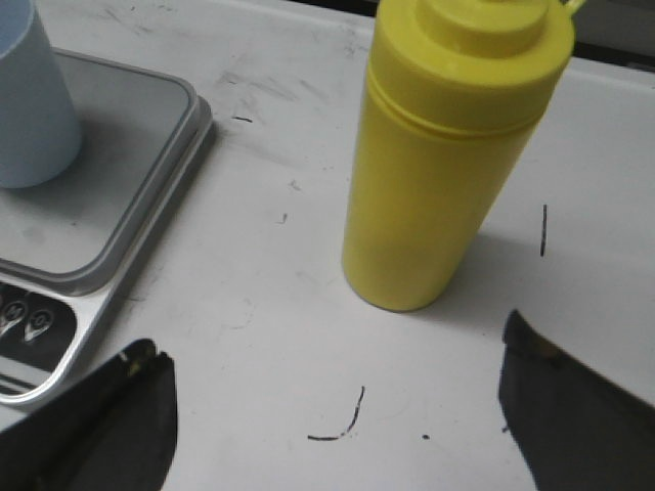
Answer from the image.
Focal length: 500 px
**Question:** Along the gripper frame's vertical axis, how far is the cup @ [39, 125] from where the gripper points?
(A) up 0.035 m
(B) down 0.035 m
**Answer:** A

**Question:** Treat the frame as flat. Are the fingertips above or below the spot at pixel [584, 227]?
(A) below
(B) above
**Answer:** A

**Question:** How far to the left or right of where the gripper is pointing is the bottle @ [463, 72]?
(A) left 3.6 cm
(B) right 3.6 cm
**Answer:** B

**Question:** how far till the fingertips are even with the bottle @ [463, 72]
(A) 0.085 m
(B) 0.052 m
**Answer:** B

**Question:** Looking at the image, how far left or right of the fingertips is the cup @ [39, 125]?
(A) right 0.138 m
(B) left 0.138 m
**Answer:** B

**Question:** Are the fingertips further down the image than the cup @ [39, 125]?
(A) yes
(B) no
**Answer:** A

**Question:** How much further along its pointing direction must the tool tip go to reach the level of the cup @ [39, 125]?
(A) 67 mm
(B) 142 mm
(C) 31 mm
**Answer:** B

